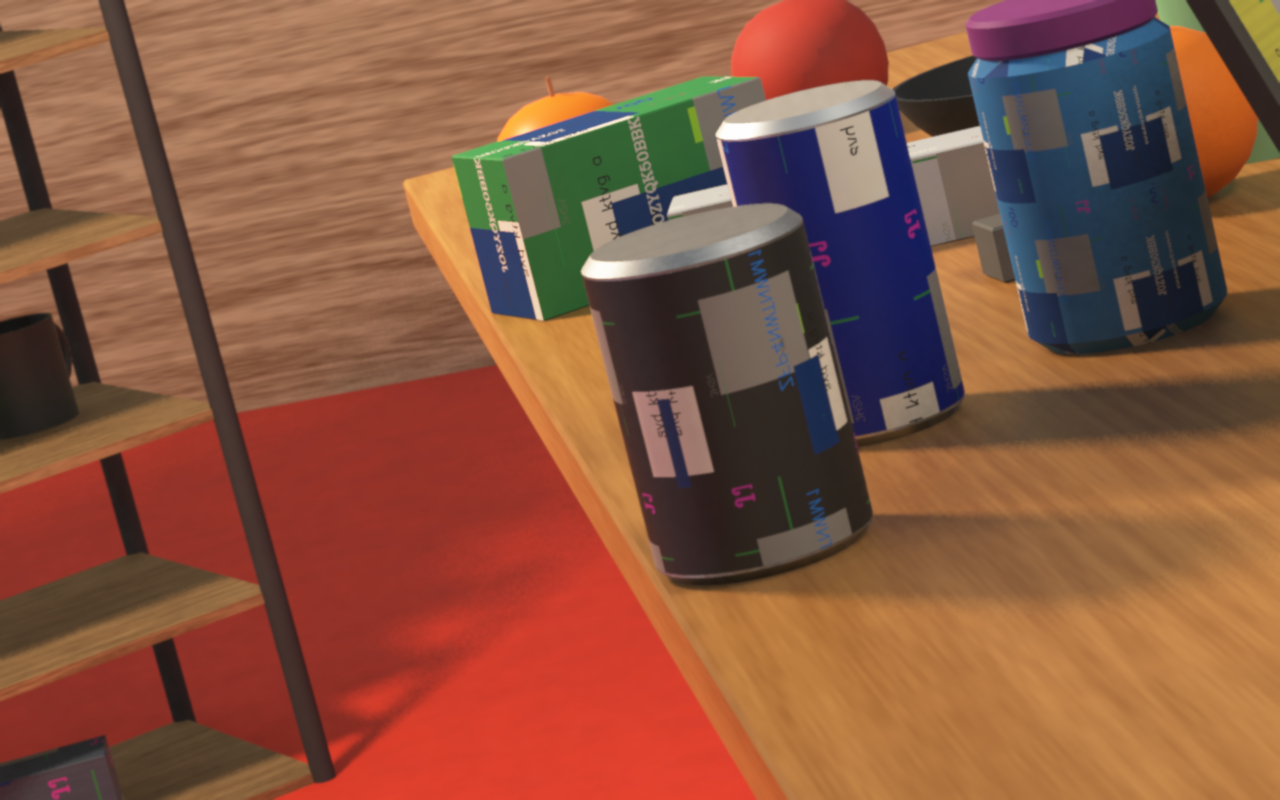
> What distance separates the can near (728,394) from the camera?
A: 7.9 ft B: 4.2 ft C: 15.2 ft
B
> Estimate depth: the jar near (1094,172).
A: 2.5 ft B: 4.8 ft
B
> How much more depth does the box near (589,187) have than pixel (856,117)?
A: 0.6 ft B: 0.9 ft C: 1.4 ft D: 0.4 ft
C
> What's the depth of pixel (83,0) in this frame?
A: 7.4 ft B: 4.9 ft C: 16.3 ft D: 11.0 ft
C
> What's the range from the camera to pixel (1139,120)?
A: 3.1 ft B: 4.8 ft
B
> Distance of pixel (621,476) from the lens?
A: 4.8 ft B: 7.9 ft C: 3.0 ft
A
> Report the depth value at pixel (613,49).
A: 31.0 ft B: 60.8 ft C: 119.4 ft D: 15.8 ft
D
